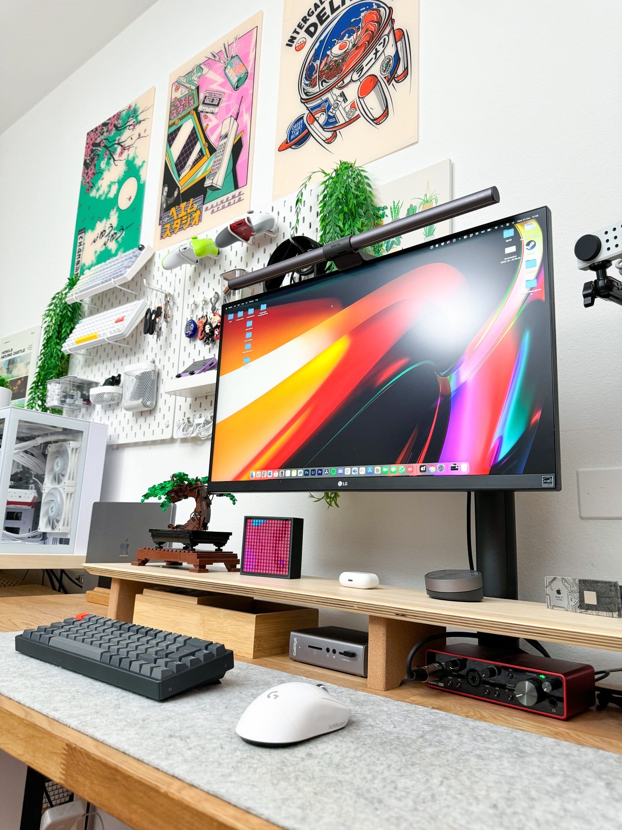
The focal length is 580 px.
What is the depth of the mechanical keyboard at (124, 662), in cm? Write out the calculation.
Endpoints: (19, 635), (219, 680)
Physical span ≈ 26.7 cm
Apparent span = sqrt((219 - 19)^2 + (680 - 635)^2) = 205 px
Distance from the camera = focal length * physical span / apparent span = 580 * 26.7 / 205 = 75.5 cm
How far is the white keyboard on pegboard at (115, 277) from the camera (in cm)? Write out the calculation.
Endpoints: (67, 295), (153, 254)
Physical span ≈ 35.2 cm
Apparent span = sqrt((153 - 67)^2 + (295 - 254)^2) = 95 px
Distance from the camera = focal length * physical span / apparent span = 580 * 35.2 / 95 = 214.9 cm
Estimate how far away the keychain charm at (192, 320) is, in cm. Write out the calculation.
Endpoints: (193, 300), (193, 338)
Physical span ≈ 11.9 cm
Apparent span = 338 - 300 = 38 px
Distance from the camera = focal length * physical span / apparent span = 580 * 11.9 / 38 = 181.6 cm
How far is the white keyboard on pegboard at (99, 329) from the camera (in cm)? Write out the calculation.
Endpoints: (62, 344), (143, 317)
Physical span ≈ 30.9 cm
Apparent span = sqrt((143 - 62)^2 + (344 - 317)^2) = 85 px
Distance from the camera = focal length * physical span / apparent span = 580 * 30.9 / 85 = 210.8 cm
